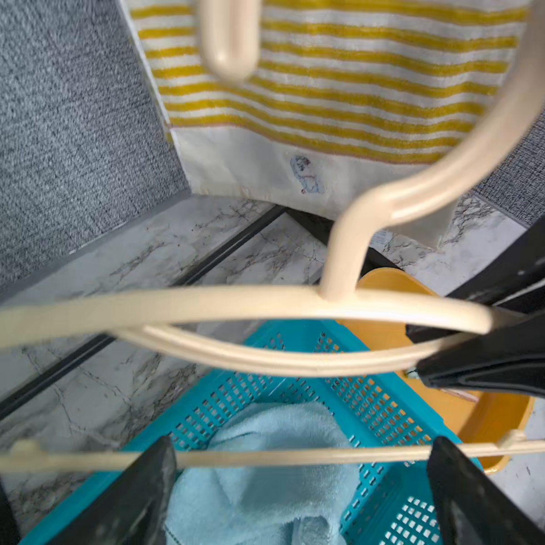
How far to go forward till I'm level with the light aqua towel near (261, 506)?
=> 4.1 inches more.
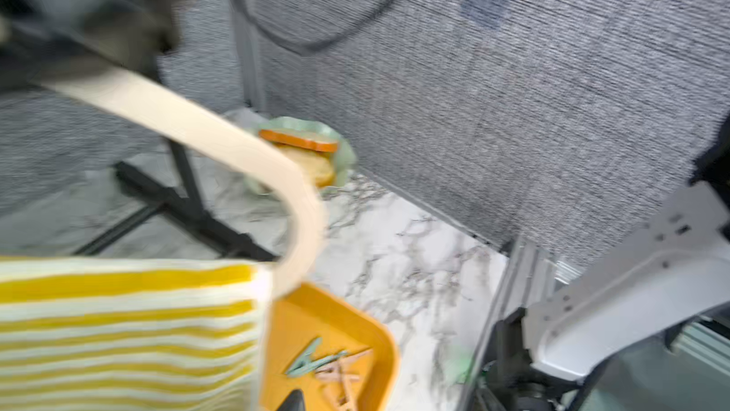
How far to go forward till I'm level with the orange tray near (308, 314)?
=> 10.7 inches more.
